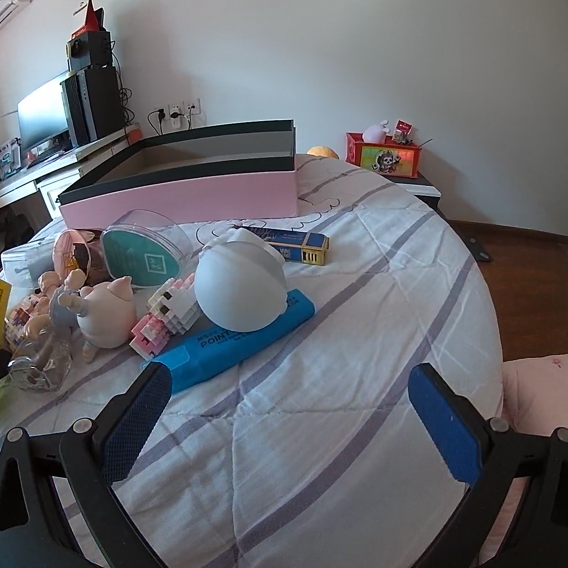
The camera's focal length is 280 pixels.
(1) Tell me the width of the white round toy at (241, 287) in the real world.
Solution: 0.043m
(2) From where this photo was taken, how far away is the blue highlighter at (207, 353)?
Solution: 0.135m from the camera.
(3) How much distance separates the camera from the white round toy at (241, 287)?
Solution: I'd estimate 0.126m.
